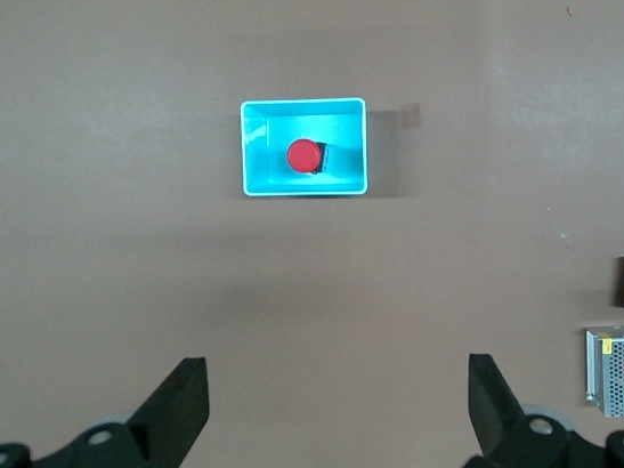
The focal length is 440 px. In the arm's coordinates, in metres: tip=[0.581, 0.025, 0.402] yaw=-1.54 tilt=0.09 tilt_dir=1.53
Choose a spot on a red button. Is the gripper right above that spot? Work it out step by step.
Red button: at (302, 154)
Where the gripper would land: (388, 220)
Offset right in the picture ≈ -0.091 m
Offset up in the picture ≈ 0.086 m
Picture right, in the arm's axes = (cos(yaw), sin(yaw)) = (cos(-1.54), sin(-1.54)) = (0.031, -1.000)
Picture up, in the arm's axes = (-sin(yaw), cos(yaw)) = (1.000, 0.031)
Move = offset right · picture right + offset up · picture up = -0.091 · (0.031, -1.000) + 0.086 · (1.000, 0.031) = (0.083, 0.094) m
New position = tip + move = (0.581, 0.025) + (0.083, 0.094) = (0.664, 0.119) m
Distance to move = √(0.083² + 0.094²) = 0.125 m
Lined up (within 0.02 m)? 0.125 ≥ 0.02, so no
